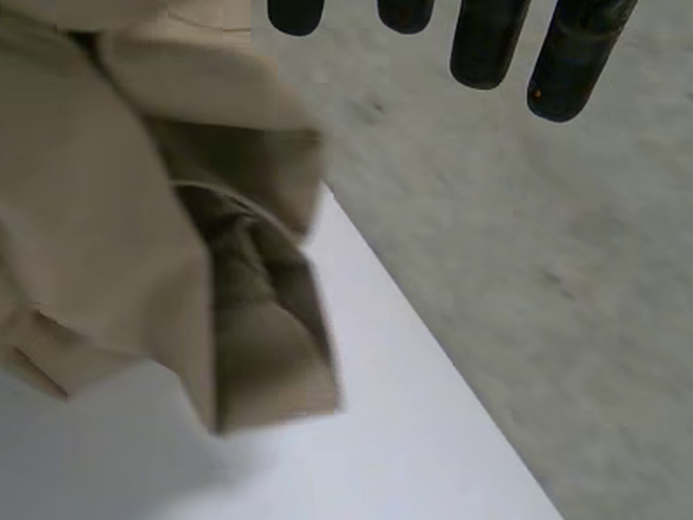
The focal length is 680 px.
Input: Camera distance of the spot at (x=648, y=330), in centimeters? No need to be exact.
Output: Approximately 54 centimeters.
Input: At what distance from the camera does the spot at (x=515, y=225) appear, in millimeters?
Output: The camera is 564 millimeters from the spot at (x=515, y=225).
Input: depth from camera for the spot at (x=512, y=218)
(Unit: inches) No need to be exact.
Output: Close to 22 inches.
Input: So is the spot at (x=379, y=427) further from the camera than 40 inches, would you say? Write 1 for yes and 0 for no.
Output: 0
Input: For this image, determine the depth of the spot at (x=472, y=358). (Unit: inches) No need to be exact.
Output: About 23 inches from the camera.
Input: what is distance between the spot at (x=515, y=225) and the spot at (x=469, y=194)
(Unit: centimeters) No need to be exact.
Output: I get 4 centimeters.
